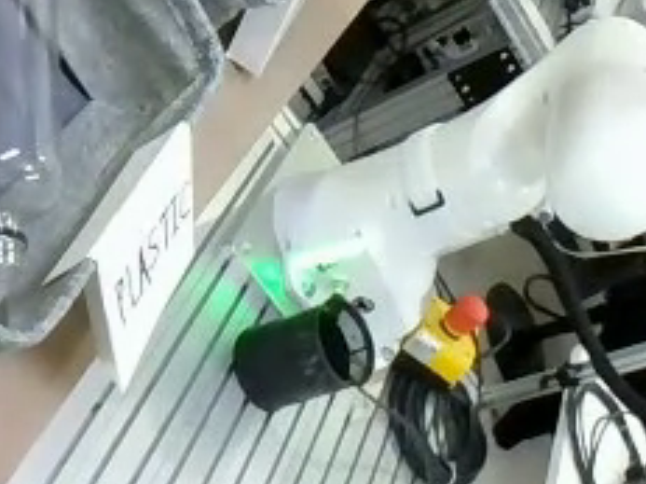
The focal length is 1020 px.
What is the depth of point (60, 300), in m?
0.471
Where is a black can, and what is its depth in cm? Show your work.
Position in the image: (295, 359)
Edges: (238, 380), (366, 334)
Size in pixels = sqrt((366 - 238)^2 + (380 - 334)^2) = 136 px
True size ≈ 12.5 cm
Depth = focal length * true size / size in pixels = 1020 * 12.5 / 136 = 93.8 cm
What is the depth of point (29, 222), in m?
0.556
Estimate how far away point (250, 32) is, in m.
0.781
